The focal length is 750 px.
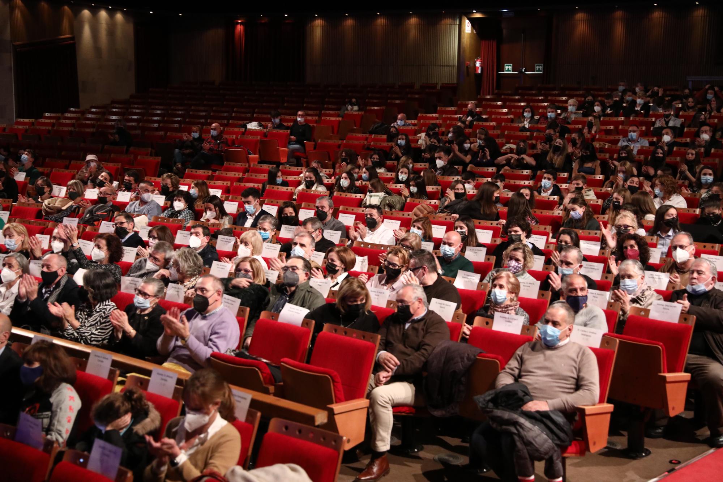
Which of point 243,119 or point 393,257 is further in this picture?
point 243,119

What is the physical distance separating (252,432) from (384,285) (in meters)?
2.36

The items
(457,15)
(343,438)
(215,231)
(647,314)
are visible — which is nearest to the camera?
(343,438)

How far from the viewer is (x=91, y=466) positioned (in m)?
2.88

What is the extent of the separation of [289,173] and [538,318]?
6.39 m

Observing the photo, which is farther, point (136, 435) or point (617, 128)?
point (617, 128)

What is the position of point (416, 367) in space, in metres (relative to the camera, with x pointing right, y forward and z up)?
(0.29, 4.04, -0.68)

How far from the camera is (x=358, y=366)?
12.8 ft

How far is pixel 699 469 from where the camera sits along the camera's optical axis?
3.88 meters

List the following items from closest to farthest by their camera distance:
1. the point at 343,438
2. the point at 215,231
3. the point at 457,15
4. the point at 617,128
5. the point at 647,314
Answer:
the point at 343,438 → the point at 647,314 → the point at 215,231 → the point at 617,128 → the point at 457,15

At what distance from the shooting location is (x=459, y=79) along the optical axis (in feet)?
63.7

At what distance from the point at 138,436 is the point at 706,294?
11.4ft

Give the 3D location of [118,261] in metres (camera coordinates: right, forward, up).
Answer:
(-2.05, 6.35, -0.18)

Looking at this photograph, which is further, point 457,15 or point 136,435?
point 457,15

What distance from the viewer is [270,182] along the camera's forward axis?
998cm

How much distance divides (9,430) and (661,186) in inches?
278

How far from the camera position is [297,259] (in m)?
5.00

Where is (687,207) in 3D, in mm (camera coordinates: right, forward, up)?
(3462, 7980, 353)

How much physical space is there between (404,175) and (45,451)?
7.28 metres

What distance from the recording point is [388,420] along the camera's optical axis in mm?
3922

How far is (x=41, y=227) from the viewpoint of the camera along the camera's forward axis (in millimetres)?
7559

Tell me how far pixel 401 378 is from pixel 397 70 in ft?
54.7

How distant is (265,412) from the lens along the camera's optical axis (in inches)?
141
